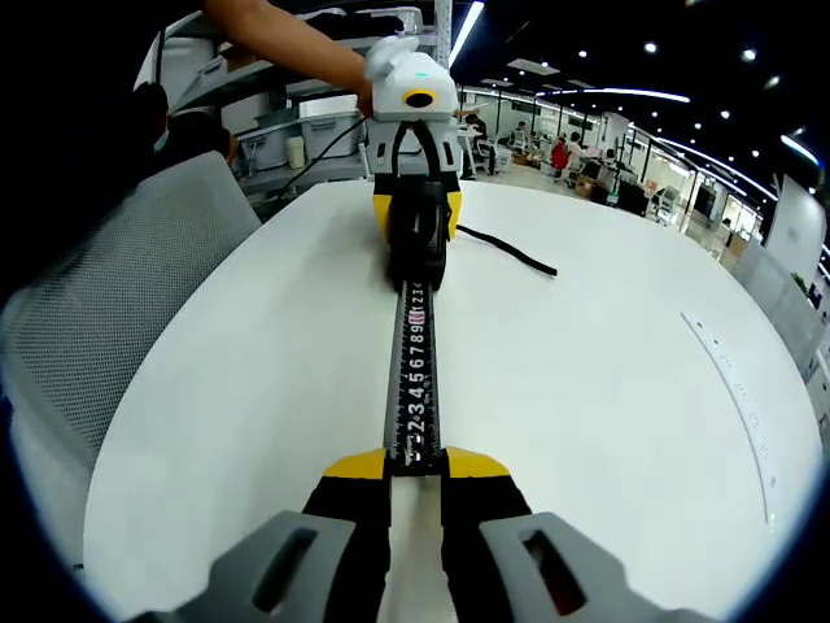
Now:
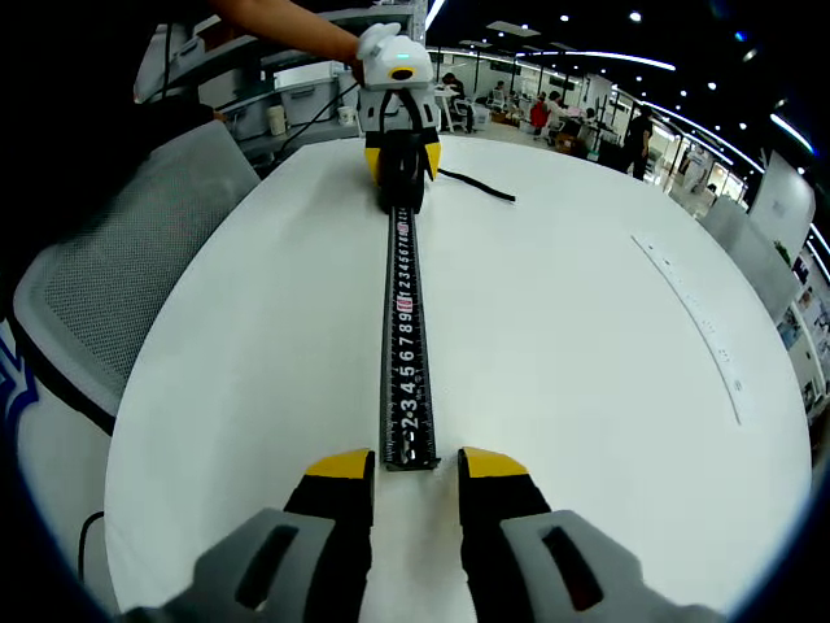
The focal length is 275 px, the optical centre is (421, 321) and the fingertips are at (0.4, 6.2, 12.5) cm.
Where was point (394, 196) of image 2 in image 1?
[403, 269]
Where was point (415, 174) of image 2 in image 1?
[434, 238]
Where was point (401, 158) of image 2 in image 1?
[416, 214]
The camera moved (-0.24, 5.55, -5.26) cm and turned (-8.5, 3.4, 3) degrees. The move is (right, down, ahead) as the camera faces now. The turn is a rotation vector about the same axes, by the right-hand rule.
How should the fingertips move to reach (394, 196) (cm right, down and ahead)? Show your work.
In image 1: (403, 269)
Lens distortion: too large to triangulate
Depth ~ 26.6 cm
Right of the camera ~ -2.8 cm
Down from the camera ~ -13.1 cm
Offset = (right, down, depth) - fingertips = (-2.8, -13.1, 26.6) - (0.4, 6.2, 12.5) = (-3.2, -19.3, 14.1) cm
Between the fingers? no
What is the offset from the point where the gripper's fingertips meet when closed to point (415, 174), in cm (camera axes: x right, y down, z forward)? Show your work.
In image 1: (434, 238)
Lens distortion: too large to triangulate
Depth ~ 25.3 cm
Right of the camera ~ -0.6 cm
Down from the camera ~ -15.1 cm
Offset = (right, down, depth) - fingertips = (-0.6, -15.1, 25.3) - (0.4, 6.2, 12.5) = (-1.0, -21.3, 12.8) cm
Between the fingers? no
